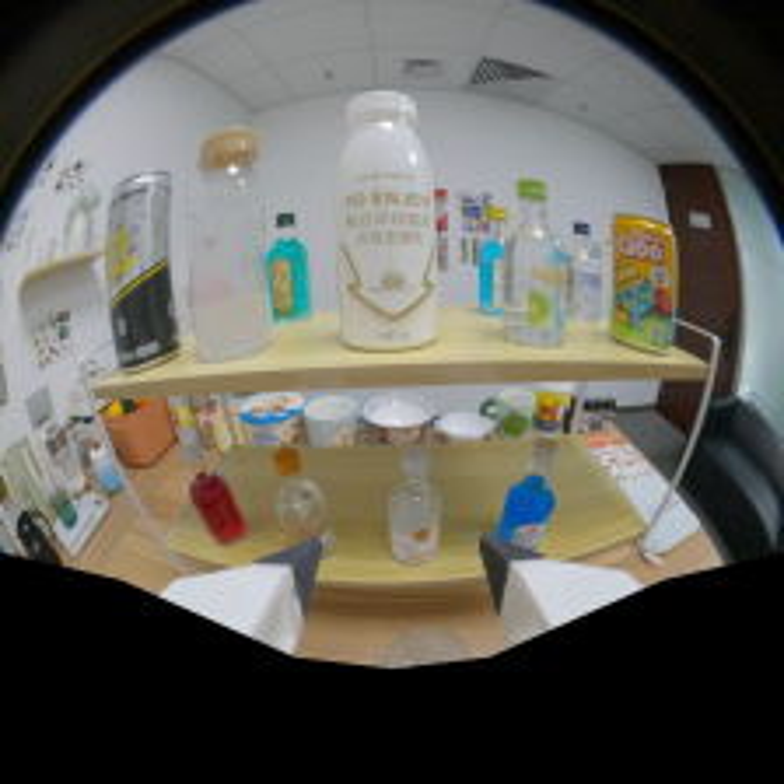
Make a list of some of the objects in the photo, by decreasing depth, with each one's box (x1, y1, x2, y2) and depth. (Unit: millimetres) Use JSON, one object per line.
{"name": "white bowl", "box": [434, 413, 494, 441], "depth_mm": 666}
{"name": "white bowl", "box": [360, 392, 434, 444], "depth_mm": 647}
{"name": "white cup", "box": [304, 396, 360, 448], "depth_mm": 587}
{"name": "orange box", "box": [102, 399, 175, 469], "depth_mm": 530}
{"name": "blue liquid bottle", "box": [266, 214, 312, 322], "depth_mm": 231}
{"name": "clear bottle", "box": [480, 206, 508, 315], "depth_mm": 228}
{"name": "clear bottle", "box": [570, 224, 602, 322], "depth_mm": 221}
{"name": "red liquid bottle", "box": [189, 472, 245, 542], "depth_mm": 206}
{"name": "clear bottle", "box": [273, 448, 336, 556], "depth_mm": 198}
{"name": "clear bottle", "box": [497, 438, 556, 550], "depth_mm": 194}
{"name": "clear bottle", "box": [388, 444, 441, 564], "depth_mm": 193}
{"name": "clear bottle", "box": [189, 126, 273, 360], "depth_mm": 144}
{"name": "clear bottle", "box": [504, 178, 567, 346], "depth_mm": 133}
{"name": "white yogurt bottle", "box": [336, 91, 438, 350], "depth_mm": 112}

